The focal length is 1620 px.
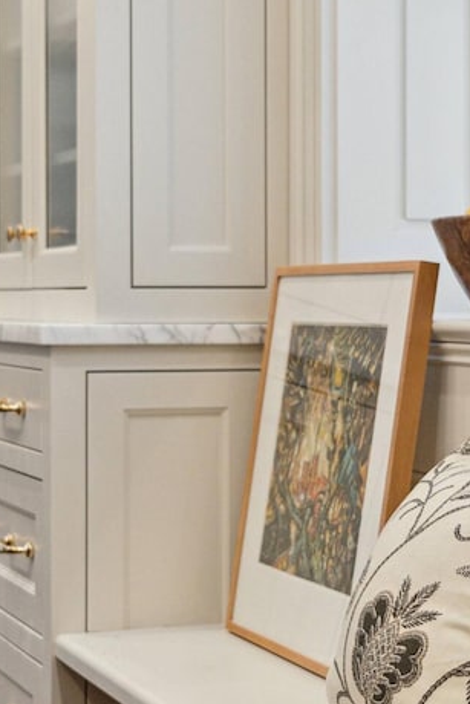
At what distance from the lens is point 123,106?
2.58 m

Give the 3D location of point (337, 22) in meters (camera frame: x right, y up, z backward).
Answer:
(0.16, 0.52, -2.56)

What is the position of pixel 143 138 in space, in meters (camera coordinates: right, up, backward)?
(-0.15, 0.34, -2.60)

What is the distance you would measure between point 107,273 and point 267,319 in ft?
0.90

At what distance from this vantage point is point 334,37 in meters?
2.56

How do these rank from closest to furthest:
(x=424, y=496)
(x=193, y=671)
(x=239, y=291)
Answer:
(x=424, y=496), (x=193, y=671), (x=239, y=291)

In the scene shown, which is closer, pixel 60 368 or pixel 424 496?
pixel 424 496

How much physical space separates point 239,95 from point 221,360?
44cm

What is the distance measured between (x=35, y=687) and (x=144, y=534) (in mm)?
304

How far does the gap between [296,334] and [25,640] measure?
69 cm

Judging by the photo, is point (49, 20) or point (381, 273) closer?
point (381, 273)

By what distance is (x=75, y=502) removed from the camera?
2.53 m

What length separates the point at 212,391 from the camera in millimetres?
2610

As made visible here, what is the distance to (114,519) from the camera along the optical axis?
2.56m

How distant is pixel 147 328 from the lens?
2.55 m

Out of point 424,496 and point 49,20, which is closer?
point 424,496

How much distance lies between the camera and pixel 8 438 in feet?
9.06

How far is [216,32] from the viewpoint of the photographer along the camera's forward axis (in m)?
2.64

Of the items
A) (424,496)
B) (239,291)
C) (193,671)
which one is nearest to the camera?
(424,496)

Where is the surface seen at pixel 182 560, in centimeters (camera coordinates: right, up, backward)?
(-8, -33, -260)

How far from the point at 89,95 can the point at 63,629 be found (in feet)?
2.76

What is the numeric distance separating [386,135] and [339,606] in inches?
31.0

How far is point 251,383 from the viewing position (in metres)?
2.64
